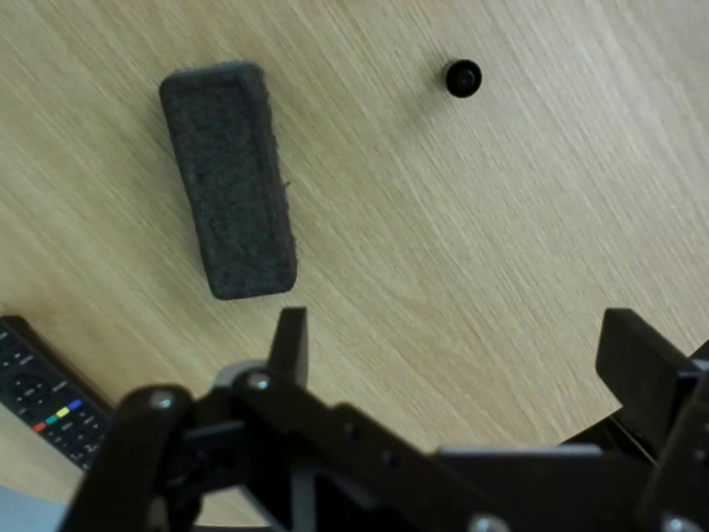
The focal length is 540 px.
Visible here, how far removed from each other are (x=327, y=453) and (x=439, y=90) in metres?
0.251

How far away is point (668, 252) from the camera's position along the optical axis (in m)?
0.340

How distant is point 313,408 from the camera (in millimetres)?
100

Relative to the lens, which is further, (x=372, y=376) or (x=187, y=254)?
(x=372, y=376)

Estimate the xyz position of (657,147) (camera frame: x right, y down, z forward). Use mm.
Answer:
(173, -68, 311)

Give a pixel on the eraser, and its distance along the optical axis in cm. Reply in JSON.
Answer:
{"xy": [230, 185], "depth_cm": 29.0}

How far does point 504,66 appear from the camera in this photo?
29.2cm

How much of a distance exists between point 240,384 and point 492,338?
28.1 centimetres

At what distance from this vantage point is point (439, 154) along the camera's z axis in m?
0.313

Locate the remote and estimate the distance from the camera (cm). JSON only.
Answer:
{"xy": [32, 395], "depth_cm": 34.8}

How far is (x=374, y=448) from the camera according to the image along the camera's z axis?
0.287ft

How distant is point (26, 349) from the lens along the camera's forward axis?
0.335m

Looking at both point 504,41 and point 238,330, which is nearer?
point 504,41

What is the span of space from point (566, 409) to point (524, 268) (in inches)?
4.83

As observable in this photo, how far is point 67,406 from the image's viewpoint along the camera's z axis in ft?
1.164

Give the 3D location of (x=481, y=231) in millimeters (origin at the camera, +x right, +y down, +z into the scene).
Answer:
(78, -21, 333)

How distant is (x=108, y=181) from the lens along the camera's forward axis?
0.317m

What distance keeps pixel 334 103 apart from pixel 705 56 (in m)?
0.199
